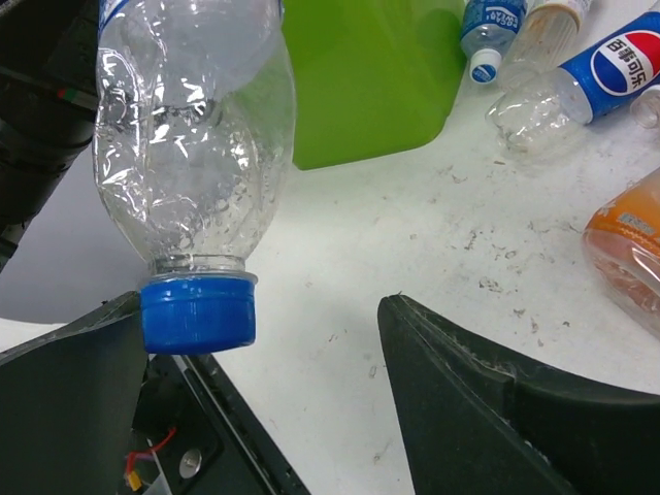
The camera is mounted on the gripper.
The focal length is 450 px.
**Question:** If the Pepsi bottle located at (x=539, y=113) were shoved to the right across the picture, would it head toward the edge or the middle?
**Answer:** the edge

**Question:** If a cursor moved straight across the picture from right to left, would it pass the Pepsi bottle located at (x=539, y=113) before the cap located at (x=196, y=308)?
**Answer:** yes

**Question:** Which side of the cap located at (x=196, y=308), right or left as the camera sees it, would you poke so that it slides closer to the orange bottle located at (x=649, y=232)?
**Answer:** left

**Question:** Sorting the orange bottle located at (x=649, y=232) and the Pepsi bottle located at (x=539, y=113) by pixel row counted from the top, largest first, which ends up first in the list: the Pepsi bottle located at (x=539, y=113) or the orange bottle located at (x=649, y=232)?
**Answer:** the orange bottle

